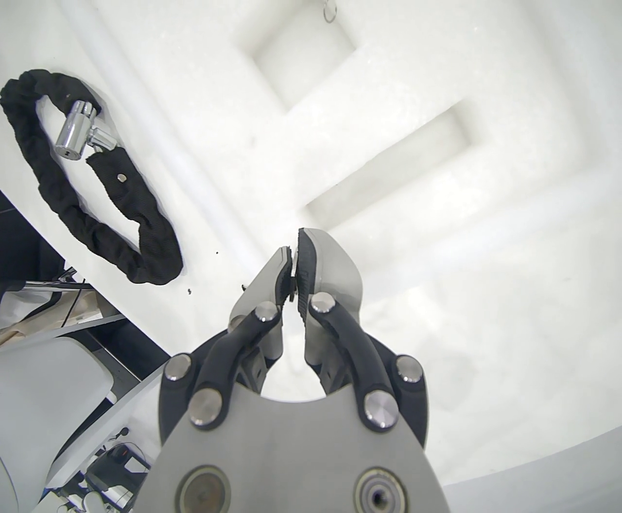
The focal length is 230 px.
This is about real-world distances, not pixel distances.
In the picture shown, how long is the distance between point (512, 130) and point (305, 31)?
0.111 metres

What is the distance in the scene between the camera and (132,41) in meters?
0.131

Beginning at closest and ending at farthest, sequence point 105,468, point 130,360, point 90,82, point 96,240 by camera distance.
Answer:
point 90,82 → point 96,240 → point 130,360 → point 105,468

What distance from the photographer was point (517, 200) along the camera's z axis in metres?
0.107

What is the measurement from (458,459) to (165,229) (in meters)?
0.382

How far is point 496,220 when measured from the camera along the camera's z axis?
0.112 m

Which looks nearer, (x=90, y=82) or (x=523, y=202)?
(x=523, y=202)

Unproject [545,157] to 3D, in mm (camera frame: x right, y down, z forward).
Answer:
(112, -43, 97)

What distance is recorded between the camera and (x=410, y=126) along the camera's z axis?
112 mm

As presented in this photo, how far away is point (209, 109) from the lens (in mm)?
135

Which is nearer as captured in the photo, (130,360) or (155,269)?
(155,269)

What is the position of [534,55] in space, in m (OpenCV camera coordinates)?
(0.100, -0.084, 0.085)

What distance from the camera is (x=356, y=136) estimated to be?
4.75 inches

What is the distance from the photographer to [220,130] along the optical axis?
0.137m

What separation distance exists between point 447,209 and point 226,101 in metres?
0.138

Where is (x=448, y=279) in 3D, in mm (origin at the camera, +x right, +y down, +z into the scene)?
(104, 21, 162)

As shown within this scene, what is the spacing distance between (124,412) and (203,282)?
0.401m

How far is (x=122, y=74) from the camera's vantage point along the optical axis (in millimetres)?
180

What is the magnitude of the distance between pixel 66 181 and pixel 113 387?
432 millimetres

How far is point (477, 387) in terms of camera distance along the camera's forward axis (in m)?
0.189

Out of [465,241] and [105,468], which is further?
[105,468]

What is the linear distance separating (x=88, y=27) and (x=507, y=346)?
0.431 m

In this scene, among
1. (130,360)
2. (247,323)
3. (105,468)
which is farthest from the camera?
(105,468)
